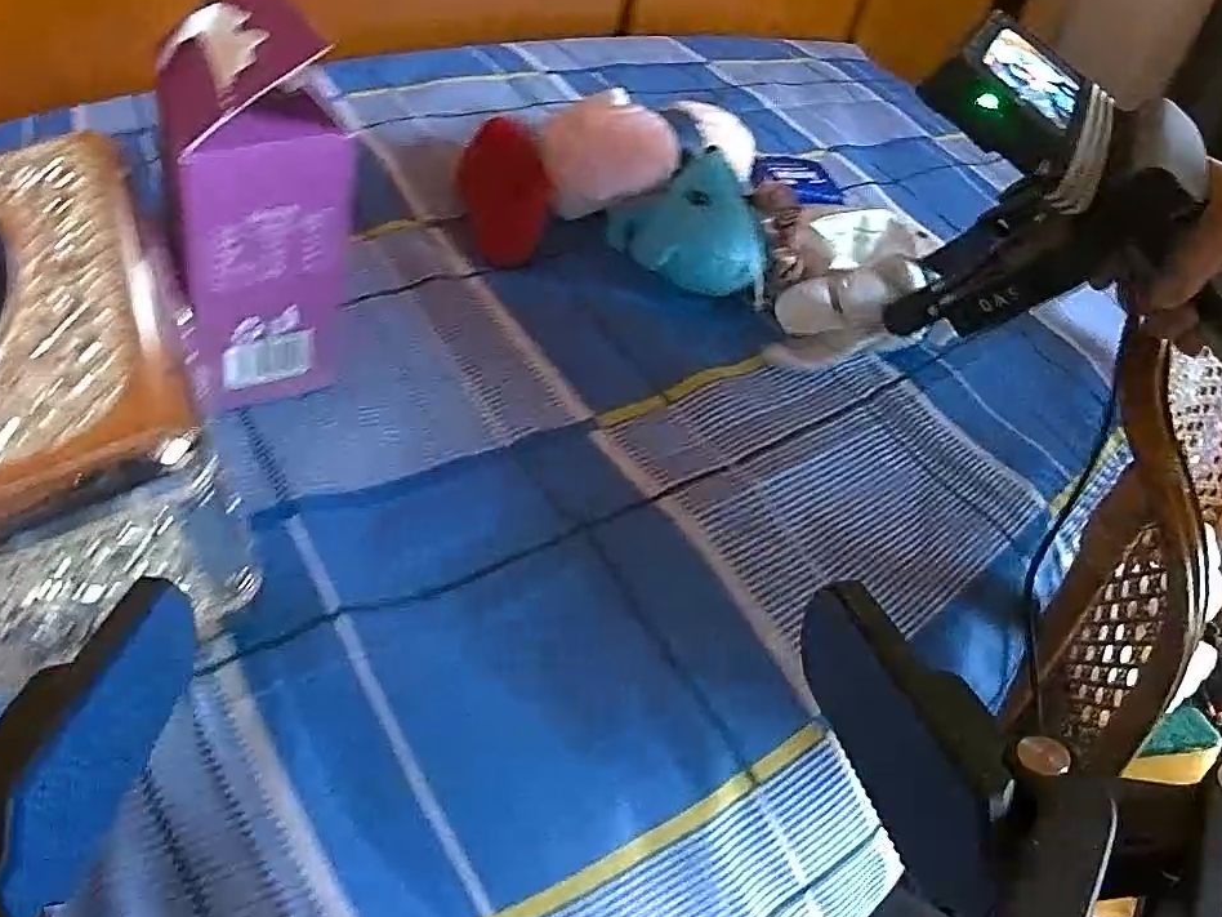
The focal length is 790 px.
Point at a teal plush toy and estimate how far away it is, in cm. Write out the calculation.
Pixel: (692, 234)
Opposite edges: (660, 189), (729, 294)
Size in pixels = sqrt((729 - 660)^2 + (294 - 189)^2) = 126 px
Actual size: about 6.5 cm
Distance = focal length * actual size / size in pixels = 790 * 6.5 / 126 = 40.8 cm
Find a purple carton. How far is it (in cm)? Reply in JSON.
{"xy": [255, 157], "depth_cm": 24.3}
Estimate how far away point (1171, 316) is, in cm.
25.0
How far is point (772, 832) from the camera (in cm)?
21.0
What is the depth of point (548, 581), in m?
0.272
